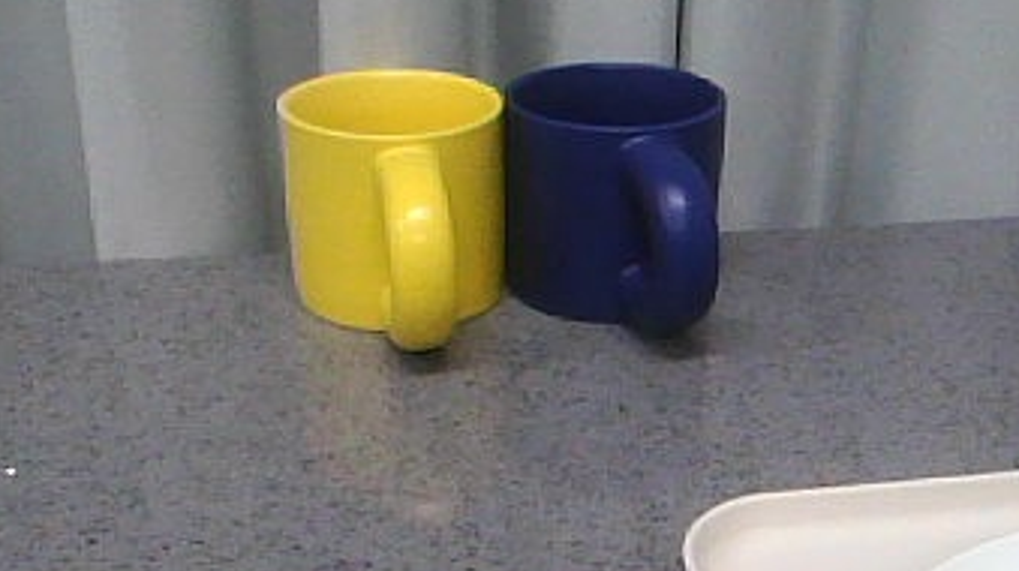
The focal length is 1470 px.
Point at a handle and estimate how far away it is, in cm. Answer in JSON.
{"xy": [422, 314], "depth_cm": 53.4}
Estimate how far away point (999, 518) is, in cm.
46.3
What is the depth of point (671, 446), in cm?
50.8
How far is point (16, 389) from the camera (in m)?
0.543
